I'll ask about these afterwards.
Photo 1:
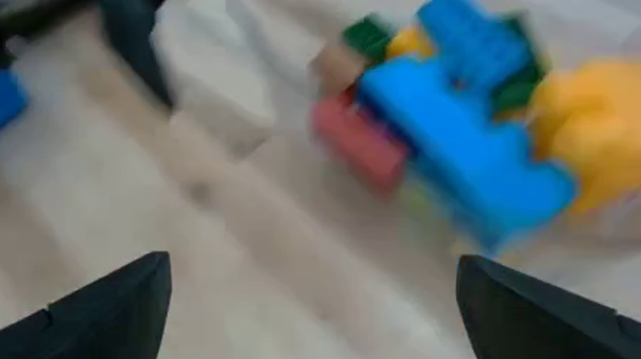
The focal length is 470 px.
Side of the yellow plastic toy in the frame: right.
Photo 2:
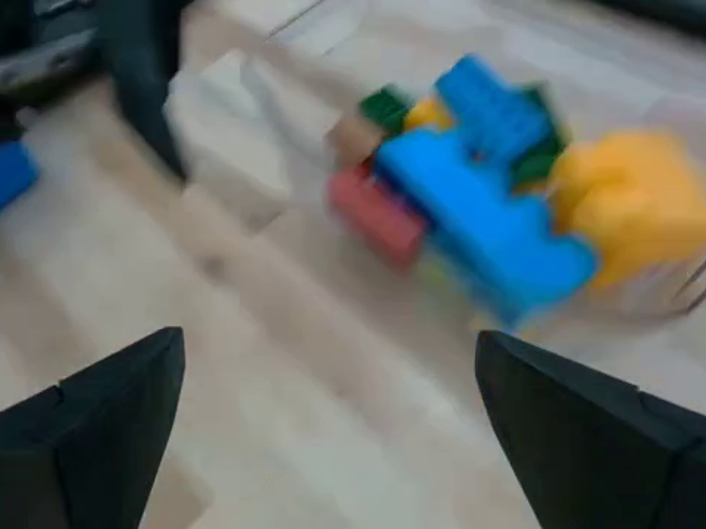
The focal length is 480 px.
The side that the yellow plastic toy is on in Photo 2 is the right.
